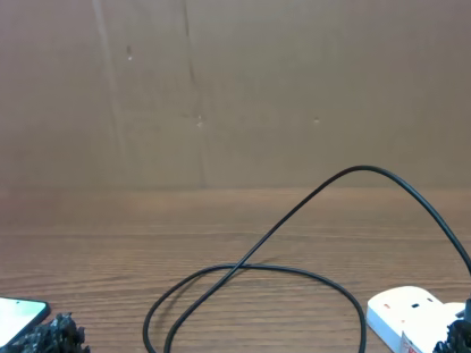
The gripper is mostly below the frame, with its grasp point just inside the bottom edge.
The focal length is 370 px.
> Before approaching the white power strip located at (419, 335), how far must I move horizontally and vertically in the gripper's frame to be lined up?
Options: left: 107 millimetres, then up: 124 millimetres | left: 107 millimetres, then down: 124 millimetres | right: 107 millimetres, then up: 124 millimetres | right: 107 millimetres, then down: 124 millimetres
right: 107 millimetres, then down: 124 millimetres
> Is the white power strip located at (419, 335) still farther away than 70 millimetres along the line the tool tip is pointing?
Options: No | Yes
Yes
